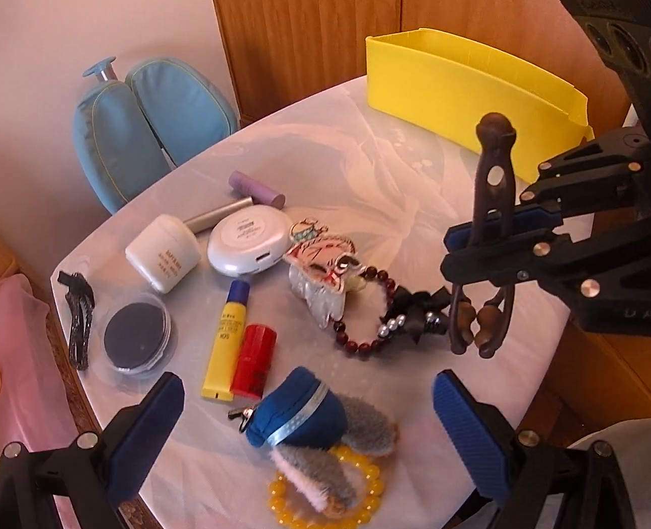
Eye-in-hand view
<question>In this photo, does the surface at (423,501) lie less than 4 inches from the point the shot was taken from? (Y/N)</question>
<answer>N.</answer>
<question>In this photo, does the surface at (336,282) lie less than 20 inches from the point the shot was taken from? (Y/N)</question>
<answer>Y.</answer>
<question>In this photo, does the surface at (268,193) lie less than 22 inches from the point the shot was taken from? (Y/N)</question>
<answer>Y.</answer>
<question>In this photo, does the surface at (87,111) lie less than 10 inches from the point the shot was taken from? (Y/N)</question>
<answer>N.</answer>
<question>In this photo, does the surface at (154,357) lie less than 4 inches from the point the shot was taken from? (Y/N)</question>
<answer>N.</answer>
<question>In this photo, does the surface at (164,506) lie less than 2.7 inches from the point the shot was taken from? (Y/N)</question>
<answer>N.</answer>
